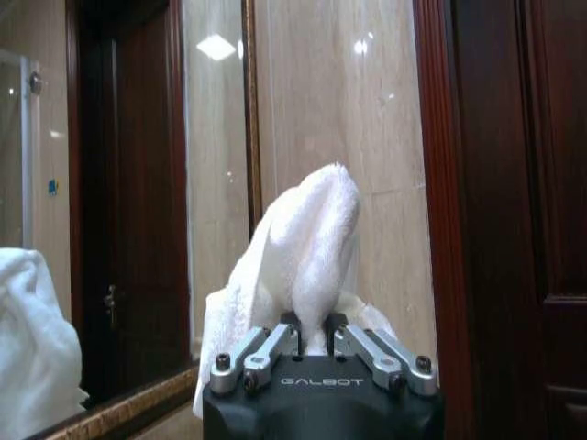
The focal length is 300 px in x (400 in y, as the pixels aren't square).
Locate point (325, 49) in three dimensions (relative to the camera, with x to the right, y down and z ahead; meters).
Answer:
(0.077, -0.344, 0.784)

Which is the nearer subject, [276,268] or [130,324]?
[276,268]

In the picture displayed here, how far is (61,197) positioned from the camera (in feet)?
4.58

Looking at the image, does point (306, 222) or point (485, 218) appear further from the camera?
point (485, 218)

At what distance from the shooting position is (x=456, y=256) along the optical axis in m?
0.59

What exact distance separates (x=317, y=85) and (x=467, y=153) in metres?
0.38

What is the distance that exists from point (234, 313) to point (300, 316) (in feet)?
0.16

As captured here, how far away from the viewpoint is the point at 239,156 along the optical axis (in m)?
0.91

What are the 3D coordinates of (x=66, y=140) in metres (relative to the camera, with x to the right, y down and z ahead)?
(-1.064, -0.293, 1.391)

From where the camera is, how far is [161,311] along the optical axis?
3.912ft

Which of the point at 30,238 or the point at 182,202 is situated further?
the point at 30,238

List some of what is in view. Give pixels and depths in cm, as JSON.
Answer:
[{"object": "towel", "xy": [303, 265], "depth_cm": 21.5}]

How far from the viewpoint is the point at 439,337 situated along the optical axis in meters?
0.60

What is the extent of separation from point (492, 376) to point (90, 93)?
1704mm

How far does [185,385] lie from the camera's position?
19.86 inches

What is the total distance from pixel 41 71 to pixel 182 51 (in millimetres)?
1060

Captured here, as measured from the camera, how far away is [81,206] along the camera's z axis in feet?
4.30

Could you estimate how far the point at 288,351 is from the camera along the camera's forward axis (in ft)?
0.59
